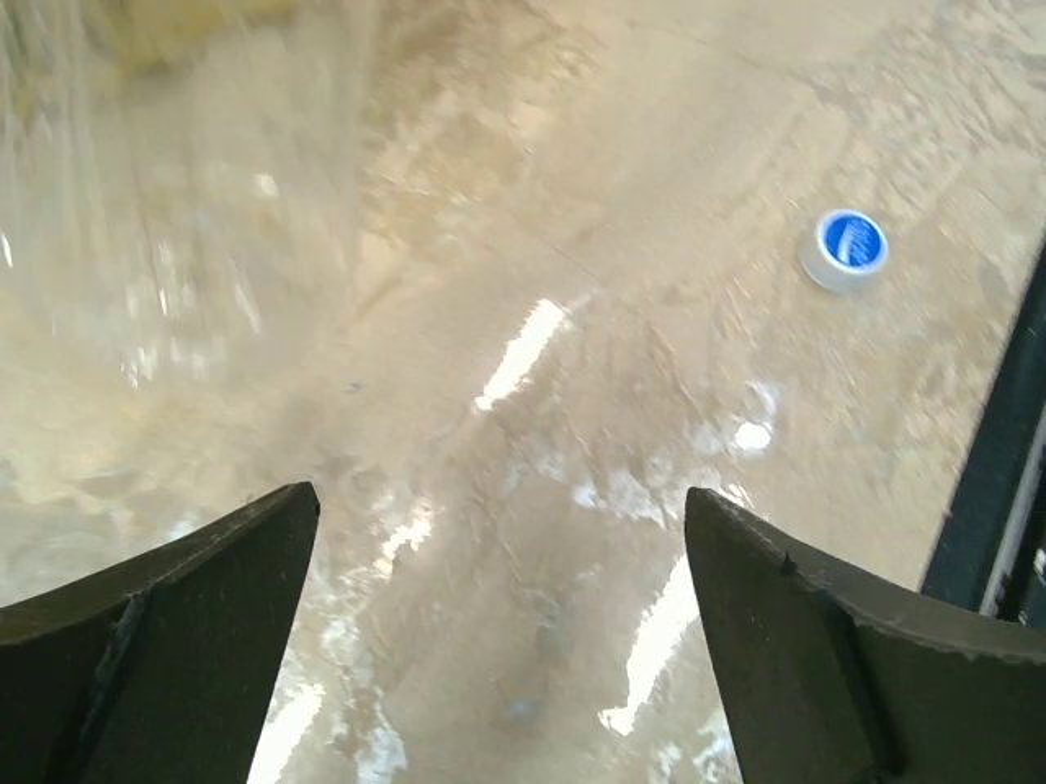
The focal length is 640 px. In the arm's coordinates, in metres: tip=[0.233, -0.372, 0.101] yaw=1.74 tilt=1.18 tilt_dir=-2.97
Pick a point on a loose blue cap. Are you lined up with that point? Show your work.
Loose blue cap: at (847, 249)
Where the gripper would land if lowered straight down: (506, 544)
Gap right in the picture ≈ 0.135 m
Gap up in the picture ≈ 0.116 m
Picture right, in the arm's axes = (cos(yaw), sin(yaw)) = (cos(1.74), sin(1.74)) = (-0.168, 0.986)
Picture up, in the arm's axes = (-sin(yaw), cos(yaw)) = (-0.986, -0.168)
Move = gap right × picture right + gap up × picture up = 0.135 × (-0.168, 0.986) + 0.116 × (-0.986, -0.168) = (-0.137, 0.114) m
New position = tip + move = (0.233, -0.372) + (-0.137, 0.114) = (0.096, -0.258) m
Distance to move = √((-0.137)² + 0.114²) = 0.178 m
Lined up (within 0.02 m)? 0.178 ≥ 0.02, so no
